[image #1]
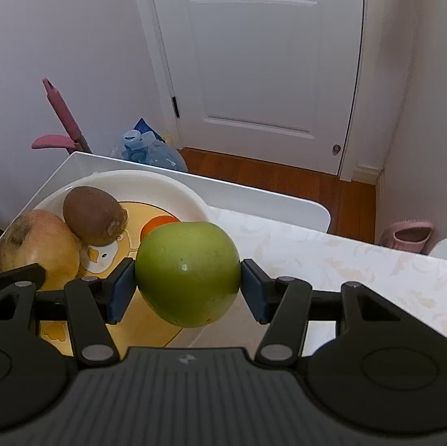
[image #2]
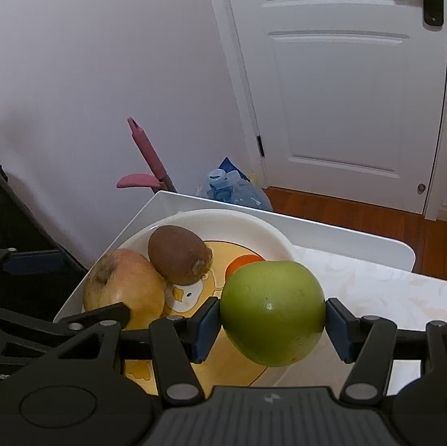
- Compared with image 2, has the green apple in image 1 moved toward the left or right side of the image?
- left
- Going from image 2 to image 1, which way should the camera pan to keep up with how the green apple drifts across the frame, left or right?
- left
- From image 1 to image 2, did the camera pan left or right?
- left
